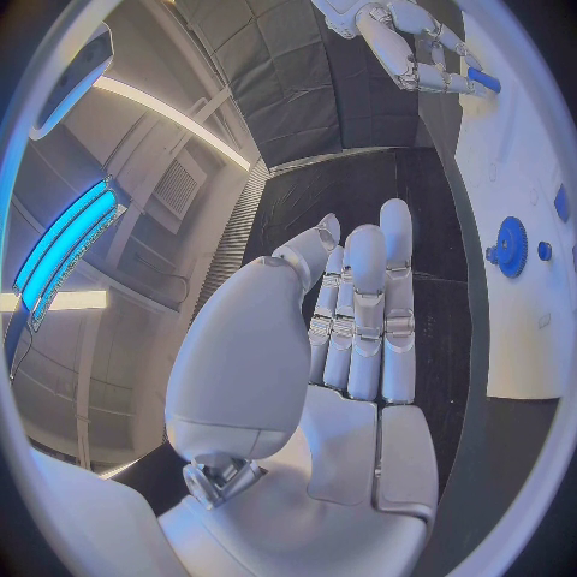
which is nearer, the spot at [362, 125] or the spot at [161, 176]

the spot at [362, 125]

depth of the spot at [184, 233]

1.55 meters

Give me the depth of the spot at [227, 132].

2.06 meters

